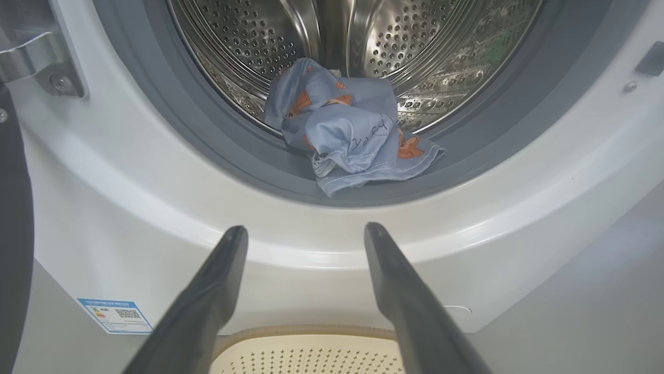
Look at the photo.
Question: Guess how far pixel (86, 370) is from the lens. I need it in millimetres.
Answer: 369 mm

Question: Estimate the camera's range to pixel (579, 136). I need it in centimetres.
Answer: 24.4 cm

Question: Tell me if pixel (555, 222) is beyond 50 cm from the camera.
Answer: no

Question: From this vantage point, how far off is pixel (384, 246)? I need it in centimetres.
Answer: 8.9 cm

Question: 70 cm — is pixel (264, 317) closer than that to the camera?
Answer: yes

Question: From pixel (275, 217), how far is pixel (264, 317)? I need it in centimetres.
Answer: 18.0 cm

